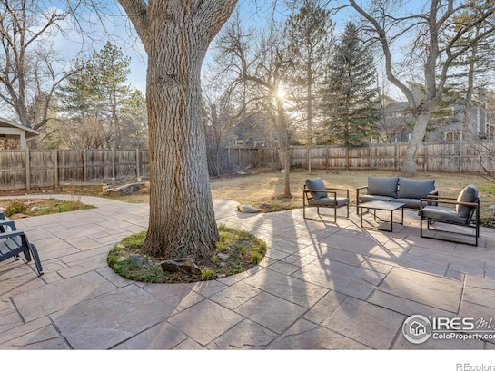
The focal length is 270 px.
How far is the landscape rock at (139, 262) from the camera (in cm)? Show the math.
Edge pixels: (129, 260), (148, 264)
Physical span ~ 22.7 cm
Apparent span = sqrt((148 - 129)**2 + (264 - 260)**2) = 19 px
Distance from the camera = focal length * physical span / apparent span = 270 * 22.7 / 19 = 322.6 cm
